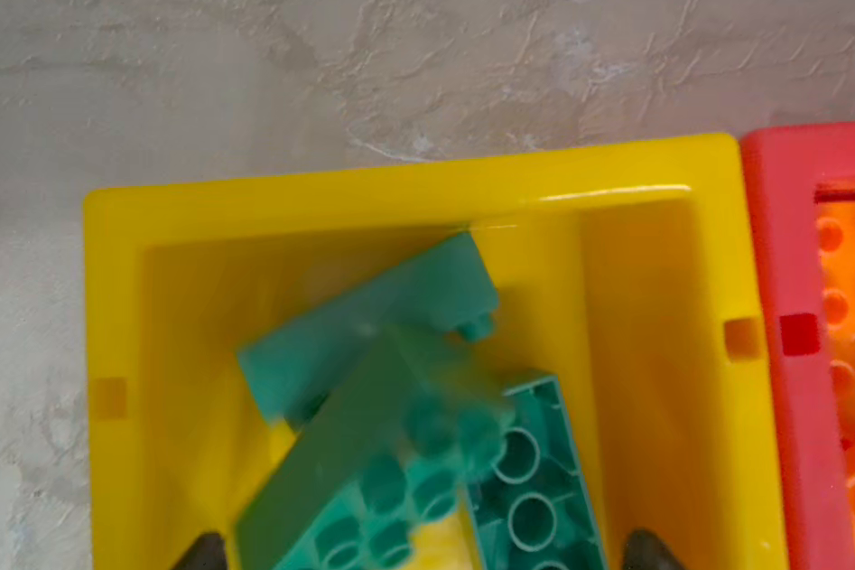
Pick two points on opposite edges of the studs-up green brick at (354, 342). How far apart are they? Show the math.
Physical size ~ 6.3 cm
Edge pixels: (252, 393), (487, 277)
Size in pixels = sqrt((487 - 252)**2 + (393 - 277)**2) = 262 px
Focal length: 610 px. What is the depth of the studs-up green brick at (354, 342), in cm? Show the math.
Depth = focal length * physical size / size in pixels = 610 * 6.3 / 262 = 14.7 cm
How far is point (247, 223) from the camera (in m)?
0.108
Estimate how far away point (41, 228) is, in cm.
18.6
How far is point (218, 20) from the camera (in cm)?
19.0
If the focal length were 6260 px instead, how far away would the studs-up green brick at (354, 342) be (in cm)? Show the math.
Depth = focal length * physical size / size in pixels = 6260 * 6.3 / 262 = 150.5 cm
